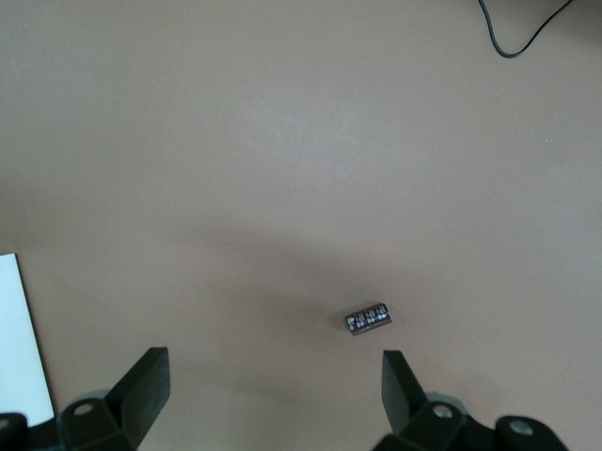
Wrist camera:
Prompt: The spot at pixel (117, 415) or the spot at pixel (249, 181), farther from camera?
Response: The spot at pixel (249, 181)

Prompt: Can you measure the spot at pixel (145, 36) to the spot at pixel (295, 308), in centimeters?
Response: 45.3 cm

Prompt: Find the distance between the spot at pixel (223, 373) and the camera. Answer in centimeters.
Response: 57.1 cm

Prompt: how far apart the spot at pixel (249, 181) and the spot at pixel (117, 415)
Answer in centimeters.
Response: 44.1 cm

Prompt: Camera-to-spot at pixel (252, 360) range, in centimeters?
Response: 56.7 cm

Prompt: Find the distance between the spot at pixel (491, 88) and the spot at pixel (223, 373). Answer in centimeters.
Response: 58.3 cm

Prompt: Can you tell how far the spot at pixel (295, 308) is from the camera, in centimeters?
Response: 55.6 cm

